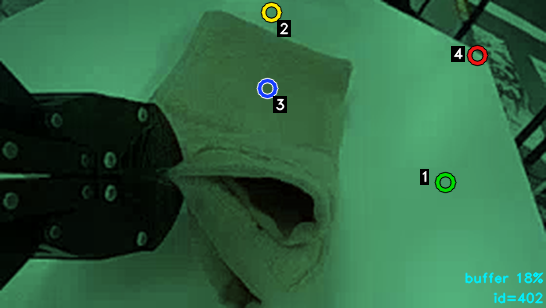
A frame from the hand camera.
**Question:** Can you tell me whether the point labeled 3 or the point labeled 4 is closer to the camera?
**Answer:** The point labeled 3.

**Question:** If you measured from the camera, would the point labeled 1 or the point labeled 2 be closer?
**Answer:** The point labeled 1.

